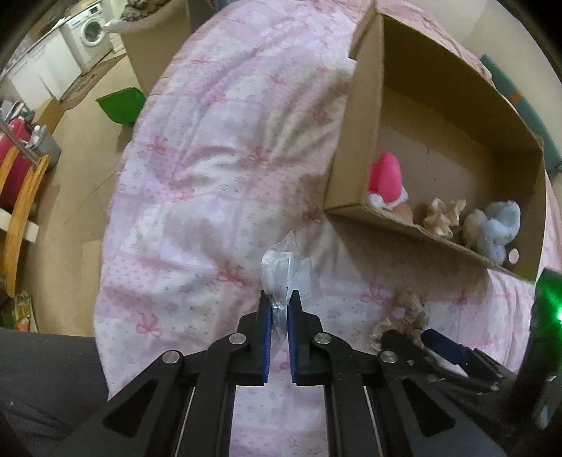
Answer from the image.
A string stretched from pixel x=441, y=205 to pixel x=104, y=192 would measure 108.4 cm.
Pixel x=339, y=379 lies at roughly 5.6 cm from the camera.
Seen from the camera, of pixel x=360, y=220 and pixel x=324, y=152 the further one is pixel x=324, y=152.
